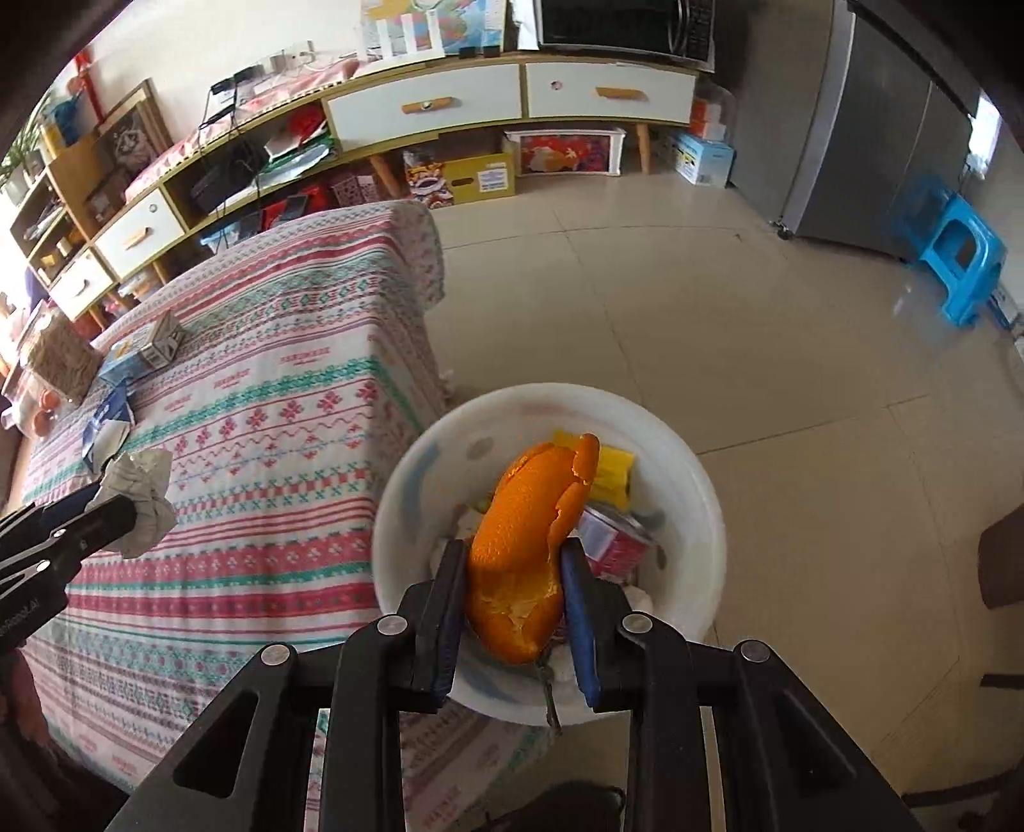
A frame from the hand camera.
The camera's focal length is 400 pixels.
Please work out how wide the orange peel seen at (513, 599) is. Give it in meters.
About 0.025 m
